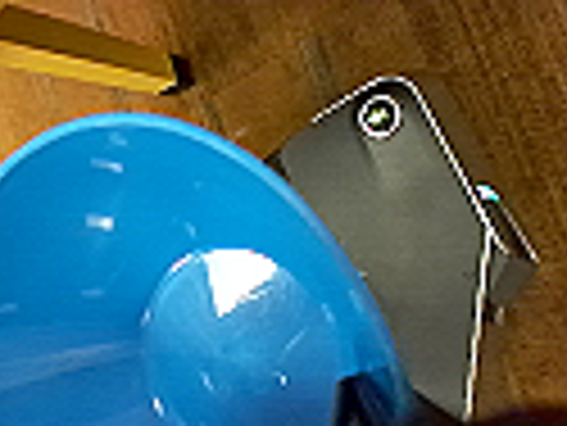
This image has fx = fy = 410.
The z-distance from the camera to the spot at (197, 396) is 182 mm.
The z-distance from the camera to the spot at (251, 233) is 164 mm.
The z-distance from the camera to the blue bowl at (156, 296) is 197 mm.
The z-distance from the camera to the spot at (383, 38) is 796 mm.
